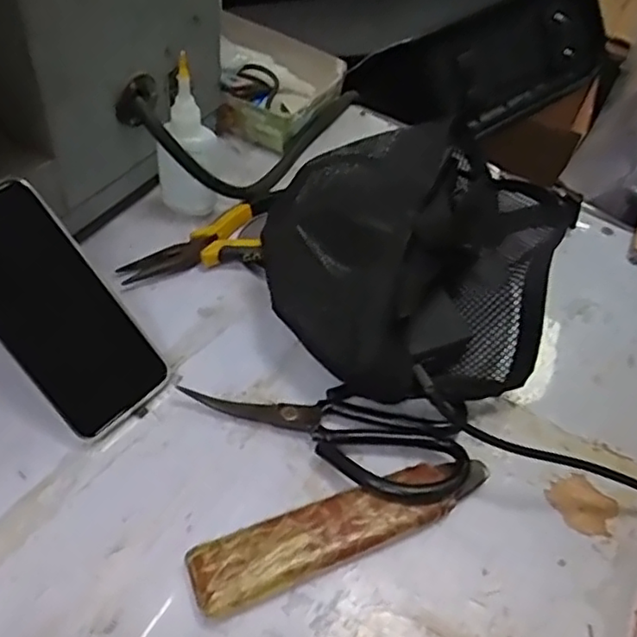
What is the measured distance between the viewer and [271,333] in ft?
1.596

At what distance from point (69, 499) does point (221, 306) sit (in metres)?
0.172

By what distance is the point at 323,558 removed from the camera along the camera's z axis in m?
0.371

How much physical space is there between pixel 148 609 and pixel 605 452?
0.308 m

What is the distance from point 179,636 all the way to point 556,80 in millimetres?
909

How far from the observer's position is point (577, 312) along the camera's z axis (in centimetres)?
53.0

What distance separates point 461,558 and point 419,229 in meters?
0.216

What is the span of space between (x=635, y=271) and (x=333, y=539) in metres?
0.363

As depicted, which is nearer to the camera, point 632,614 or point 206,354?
point 632,614

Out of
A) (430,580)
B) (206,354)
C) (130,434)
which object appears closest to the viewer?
(430,580)

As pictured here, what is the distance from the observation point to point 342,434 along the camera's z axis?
0.425 m

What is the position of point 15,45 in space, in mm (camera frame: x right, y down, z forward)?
(-181, -163, 397)

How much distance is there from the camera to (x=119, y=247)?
519mm

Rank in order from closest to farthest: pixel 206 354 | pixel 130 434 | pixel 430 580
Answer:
pixel 430 580 < pixel 130 434 < pixel 206 354

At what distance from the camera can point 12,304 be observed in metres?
0.404

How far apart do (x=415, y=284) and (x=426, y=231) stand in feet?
0.177

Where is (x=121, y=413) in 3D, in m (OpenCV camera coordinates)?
(-0.128, 0.062, 0.430)

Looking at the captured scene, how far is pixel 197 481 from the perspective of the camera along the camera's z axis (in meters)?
0.410

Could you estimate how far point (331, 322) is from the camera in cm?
43.4

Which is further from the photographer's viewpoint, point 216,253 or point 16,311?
point 216,253

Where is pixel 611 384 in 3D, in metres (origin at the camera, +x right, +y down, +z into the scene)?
(0.220, 0.050, 0.499)

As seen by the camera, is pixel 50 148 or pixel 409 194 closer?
pixel 50 148

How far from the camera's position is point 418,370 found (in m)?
0.422
